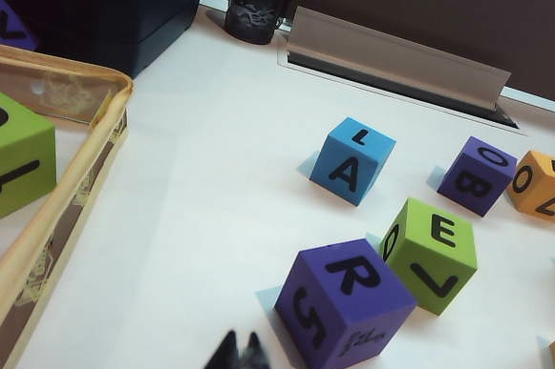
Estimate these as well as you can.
left/right distance from the fingertips to the block near x=352, y=161
6.6 cm to the right.

How far to go forward till I'm level with the block near x=352, y=161?
26.4 cm.

